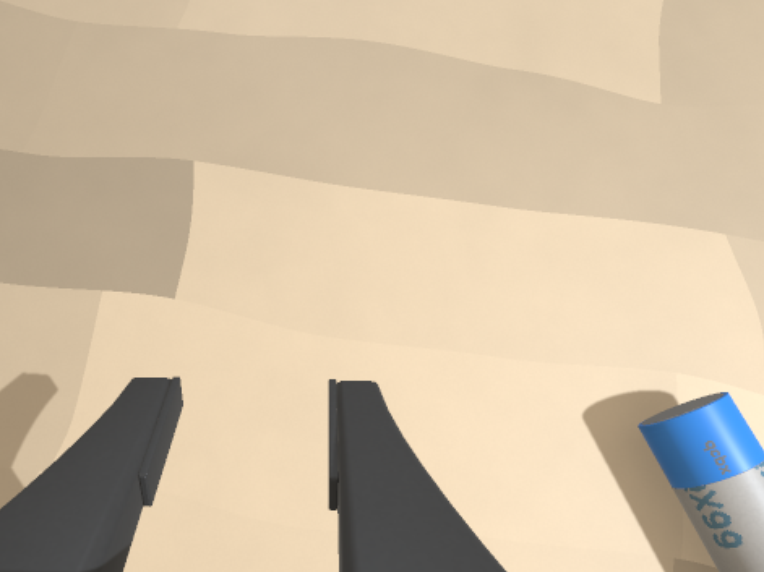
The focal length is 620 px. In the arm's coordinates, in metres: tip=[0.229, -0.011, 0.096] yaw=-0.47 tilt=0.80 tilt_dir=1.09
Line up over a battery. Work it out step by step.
Battery: pixel (737, 501)
Where the gripper would land, going straight down: (283, 433)
Offset right in the picture ≈ 0.122 m
Offset up in the picture ≈ -0.017 m
Picture right, in the arm's axes = (cos(yaw), sin(yaw)) = (cos(-0.47), sin(-0.47)) = (0.892, -0.453)
Picture up, in the arm's axes = (-sin(yaw), cos(yaw)) = (0.453, 0.892)
Move = offset right · picture right + offset up · picture up = 0.122 · (0.892, -0.453) + (-0.017) · (0.453, 0.892) = (0.101, -0.070) m
New position = tip + move = (0.229, -0.011) + (0.101, -0.070) = (0.330, -0.081) m
Distance to move = √(0.101² + (-0.070)²) = 0.123 m
Lined up already (within 0.02 m)? 0.123 ≥ 0.02, so no
